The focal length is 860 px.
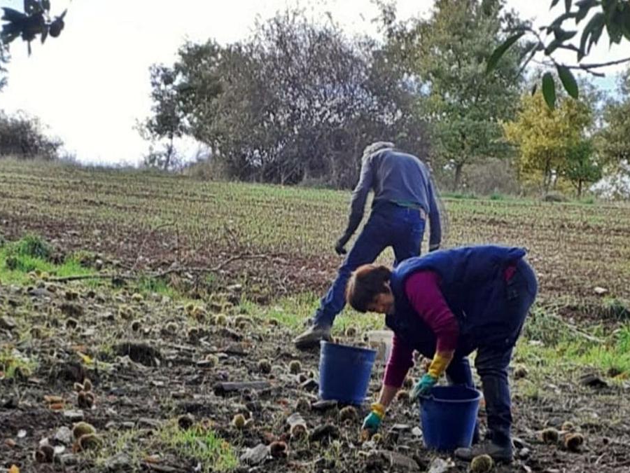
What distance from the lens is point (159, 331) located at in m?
5.13

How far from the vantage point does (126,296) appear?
6.28 meters

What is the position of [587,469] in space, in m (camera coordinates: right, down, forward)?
(1.05, 0.89, 3.26)

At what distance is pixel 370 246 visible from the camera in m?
5.13

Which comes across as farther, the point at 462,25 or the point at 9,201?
the point at 462,25

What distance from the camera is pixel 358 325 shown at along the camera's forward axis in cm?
603

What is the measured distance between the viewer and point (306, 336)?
5.10 metres

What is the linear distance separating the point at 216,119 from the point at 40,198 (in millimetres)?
10140

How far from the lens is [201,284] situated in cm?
724

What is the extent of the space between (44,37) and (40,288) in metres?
4.08

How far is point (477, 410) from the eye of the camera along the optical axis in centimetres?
348

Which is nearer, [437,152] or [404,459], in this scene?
[404,459]

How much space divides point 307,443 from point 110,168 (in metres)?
22.9

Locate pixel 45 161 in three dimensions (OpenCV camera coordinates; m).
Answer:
(-8.50, -2.36, 27.15)

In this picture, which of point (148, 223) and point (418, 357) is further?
point (148, 223)

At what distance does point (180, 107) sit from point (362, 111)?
30.9 feet

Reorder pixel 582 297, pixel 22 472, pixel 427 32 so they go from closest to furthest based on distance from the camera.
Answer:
pixel 22 472 < pixel 582 297 < pixel 427 32

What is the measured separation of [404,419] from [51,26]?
2.33 m

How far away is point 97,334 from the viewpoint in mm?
4827

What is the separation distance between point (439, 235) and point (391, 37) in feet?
63.7

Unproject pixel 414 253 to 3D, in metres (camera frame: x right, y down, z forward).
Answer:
(0.61, 0.10, 5.18)

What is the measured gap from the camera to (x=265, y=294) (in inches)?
277

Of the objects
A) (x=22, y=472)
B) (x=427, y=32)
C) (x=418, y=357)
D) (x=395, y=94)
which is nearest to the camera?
(x=22, y=472)
